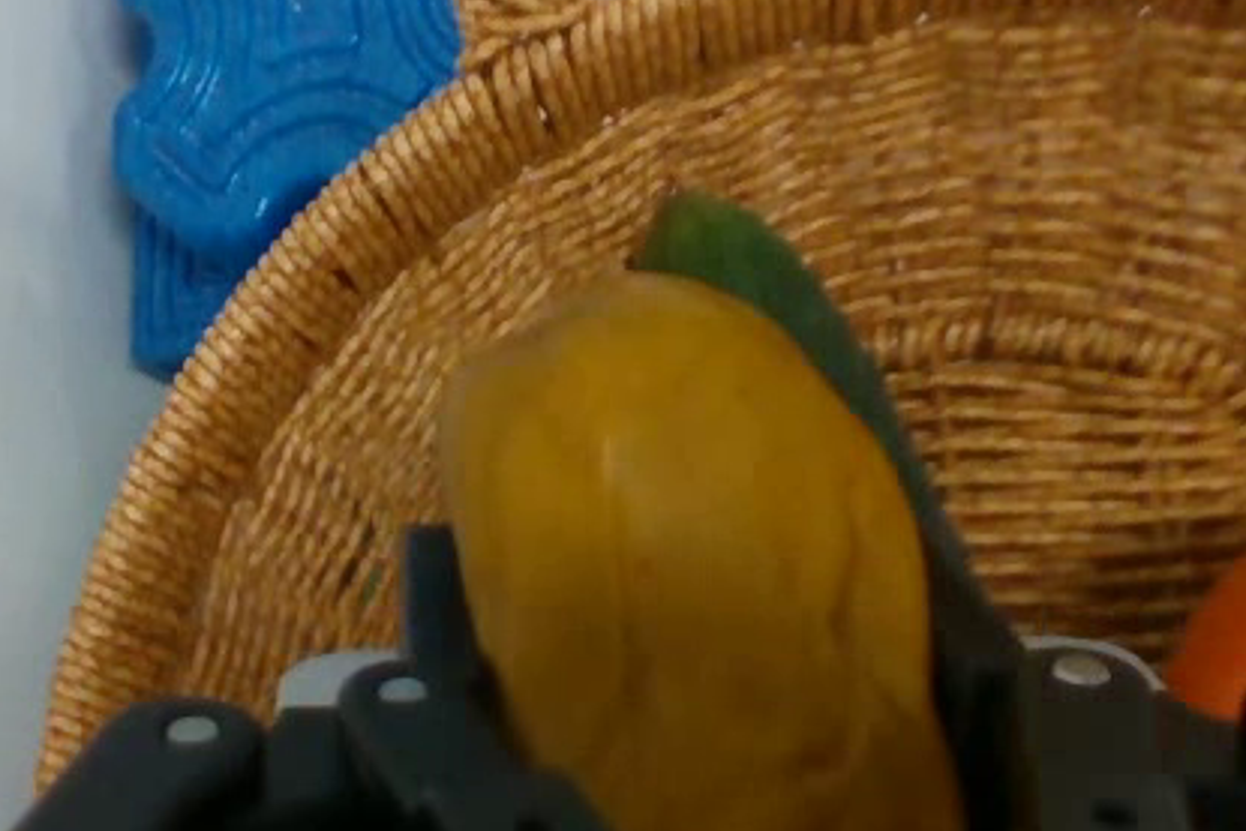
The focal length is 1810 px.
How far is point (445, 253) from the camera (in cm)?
29.5
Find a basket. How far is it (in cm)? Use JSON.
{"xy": [1025, 115], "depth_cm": 28.6}
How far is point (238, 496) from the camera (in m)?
0.30
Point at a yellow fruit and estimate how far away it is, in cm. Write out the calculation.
Pixel: (686, 532)
Opposite edges: (478, 630), (920, 561)
Apparent size = sqrt((920 - 478)^2 + (630 - 561)^2) = 447 px
Actual size ≈ 4.1 cm
Depth = focal length * actual size / apparent size = 1810 * 4.1 / 447 = 16.6 cm
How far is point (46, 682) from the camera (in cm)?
45.7
